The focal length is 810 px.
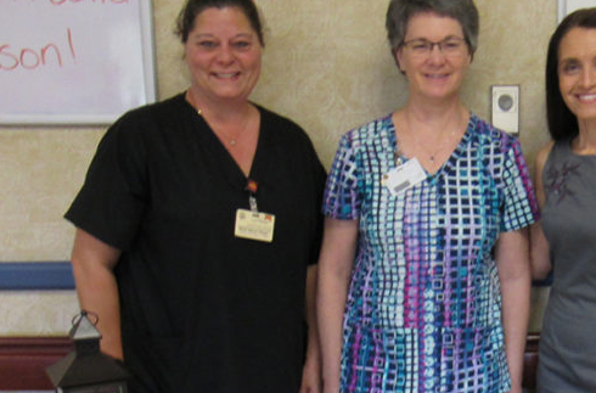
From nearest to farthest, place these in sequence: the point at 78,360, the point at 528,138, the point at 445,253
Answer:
the point at 78,360 < the point at 445,253 < the point at 528,138

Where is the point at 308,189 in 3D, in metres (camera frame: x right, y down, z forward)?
(0.03, -0.02, 1.87)

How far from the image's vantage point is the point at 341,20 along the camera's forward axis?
205 cm

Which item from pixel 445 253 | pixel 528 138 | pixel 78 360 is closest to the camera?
pixel 78 360

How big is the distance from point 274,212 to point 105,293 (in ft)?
1.33

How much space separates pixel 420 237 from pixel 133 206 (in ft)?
2.00

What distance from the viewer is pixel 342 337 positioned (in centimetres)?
184

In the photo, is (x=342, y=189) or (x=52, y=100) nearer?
(x=342, y=189)

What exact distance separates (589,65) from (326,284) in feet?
2.43

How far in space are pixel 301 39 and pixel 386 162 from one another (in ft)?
1.60

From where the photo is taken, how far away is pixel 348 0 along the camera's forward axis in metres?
2.05

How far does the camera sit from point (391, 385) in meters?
1.72

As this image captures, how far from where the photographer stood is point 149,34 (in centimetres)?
208

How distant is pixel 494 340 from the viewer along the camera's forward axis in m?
1.74

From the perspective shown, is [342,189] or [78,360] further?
[342,189]

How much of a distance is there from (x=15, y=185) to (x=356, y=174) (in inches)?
36.9

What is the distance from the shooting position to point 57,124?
7.06 ft

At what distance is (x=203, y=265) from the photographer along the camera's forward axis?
1.79 meters

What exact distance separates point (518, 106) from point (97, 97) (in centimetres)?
104

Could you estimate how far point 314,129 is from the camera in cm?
210

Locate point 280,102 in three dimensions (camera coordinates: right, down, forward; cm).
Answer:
(-4, -23, 211)

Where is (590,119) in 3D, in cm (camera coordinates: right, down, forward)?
(64, -17, 175)

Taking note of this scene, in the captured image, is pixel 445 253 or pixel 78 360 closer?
pixel 78 360
